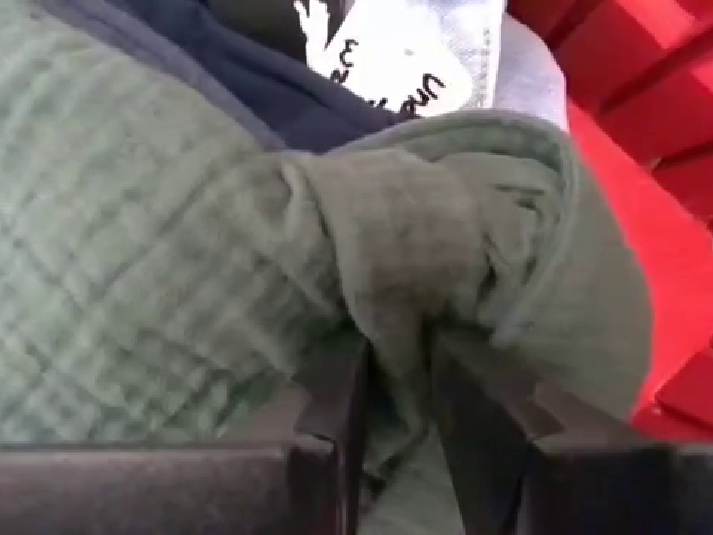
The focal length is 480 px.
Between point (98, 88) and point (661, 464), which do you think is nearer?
point (661, 464)

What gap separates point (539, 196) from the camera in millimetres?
99

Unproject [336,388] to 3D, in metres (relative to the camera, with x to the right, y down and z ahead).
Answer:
(-0.003, 0.018, 0.072)

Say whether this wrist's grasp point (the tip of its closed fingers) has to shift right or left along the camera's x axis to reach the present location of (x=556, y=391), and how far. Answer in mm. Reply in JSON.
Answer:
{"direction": "right", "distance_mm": 22}

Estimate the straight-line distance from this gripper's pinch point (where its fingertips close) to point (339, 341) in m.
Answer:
0.022

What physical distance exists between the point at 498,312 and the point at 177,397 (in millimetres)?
66

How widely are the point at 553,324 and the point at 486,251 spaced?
0.063 ft

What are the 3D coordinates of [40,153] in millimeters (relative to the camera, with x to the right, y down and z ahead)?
(-61, -22, 92)

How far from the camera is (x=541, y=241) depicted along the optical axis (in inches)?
3.78

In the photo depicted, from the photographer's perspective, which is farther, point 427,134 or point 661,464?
point 427,134

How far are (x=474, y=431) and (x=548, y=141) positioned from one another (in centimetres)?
6.0

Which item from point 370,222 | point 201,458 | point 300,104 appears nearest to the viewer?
point 201,458

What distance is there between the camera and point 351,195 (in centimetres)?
9.0

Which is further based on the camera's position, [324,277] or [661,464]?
[324,277]

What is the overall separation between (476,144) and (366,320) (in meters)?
0.048

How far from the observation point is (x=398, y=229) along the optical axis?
90mm

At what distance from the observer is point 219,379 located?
0.094 meters

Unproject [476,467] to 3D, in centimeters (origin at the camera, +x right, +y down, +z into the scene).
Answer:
(1.9, 3.2, 7.8)

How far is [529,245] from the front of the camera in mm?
95

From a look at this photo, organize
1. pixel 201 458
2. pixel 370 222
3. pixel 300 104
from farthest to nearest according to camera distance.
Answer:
pixel 300 104 > pixel 370 222 > pixel 201 458

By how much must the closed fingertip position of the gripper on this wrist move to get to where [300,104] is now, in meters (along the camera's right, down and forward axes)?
(-0.025, -0.069, 0.038)

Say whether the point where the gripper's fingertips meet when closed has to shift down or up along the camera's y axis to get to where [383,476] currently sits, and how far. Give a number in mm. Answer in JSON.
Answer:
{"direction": "down", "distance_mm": 25}

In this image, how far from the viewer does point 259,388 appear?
0.097 meters

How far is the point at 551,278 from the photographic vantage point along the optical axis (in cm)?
9.3

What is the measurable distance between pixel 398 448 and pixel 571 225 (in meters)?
0.056

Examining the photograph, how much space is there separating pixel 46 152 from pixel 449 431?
0.094 meters

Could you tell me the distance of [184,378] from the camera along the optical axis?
9.3 centimetres
